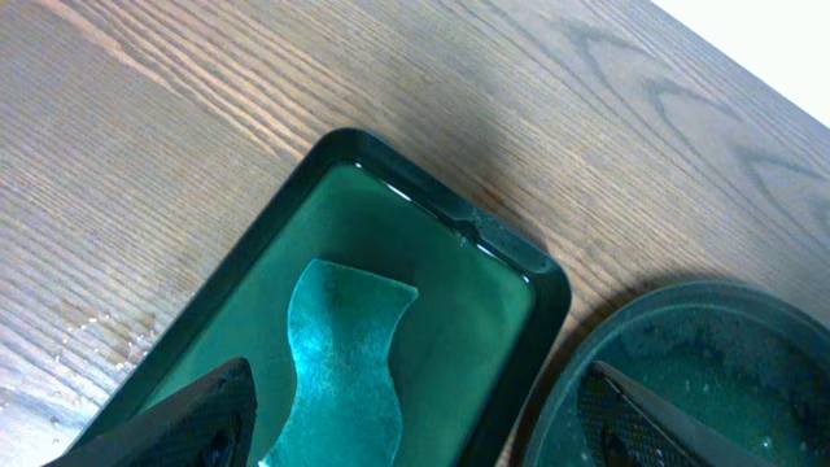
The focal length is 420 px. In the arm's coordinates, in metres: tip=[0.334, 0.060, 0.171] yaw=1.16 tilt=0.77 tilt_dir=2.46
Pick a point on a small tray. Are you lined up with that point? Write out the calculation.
Small tray: at (361, 213)
Going straight down, the gripper lands at: (347, 365)
Error right in the image ≈ 0.006 m
Error up in the image ≈ 0.099 m
Image right, in the arm's axes = (cos(yaw), sin(yaw)) = (cos(1.16), sin(1.16)) = (0.399, 0.917)
Image up, in the arm's axes = (-sin(yaw), cos(yaw)) = (-0.917, 0.399)
Move = error right * image right + error up * image up = 0.006 * (0.399, 0.917) + 0.099 * (-0.917, 0.399) = (-0.088, 0.045) m
Goal = tip + move = (0.334, 0.060) + (-0.088, 0.045) = (0.246, 0.105) m
Distance to move = sqrt((-0.088)^2 + 0.045^2) = 0.099 m
Lined up (within 0.02 m)? 0.099 >= 0.02, so no
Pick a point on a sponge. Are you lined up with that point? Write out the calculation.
Sponge: at (350, 304)
Going straight down, the gripper lands at: (347, 365)
Error right in the image ≈ 0.000 m
Error up in the image ≈ 0.034 m
Image right, in the arm's axes = (cos(yaw), sin(yaw)) = (cos(1.16), sin(1.16)) = (0.399, 0.917)
Image up, in the arm's axes = (-sin(yaw), cos(yaw)) = (-0.917, 0.399)
Move = error right * image right + error up * image up = 0.000 * (0.399, 0.917) + 0.034 * (-0.917, 0.399) = (-0.031, 0.014) m
Goal = tip + move = (0.334, 0.060) + (-0.031, 0.014) = (0.303, 0.074) m
Distance to move = sqrt((-0.031)^2 + 0.014^2) = 0.034 m
Lined up (within 0.02 m)? 0.034 >= 0.02, so no
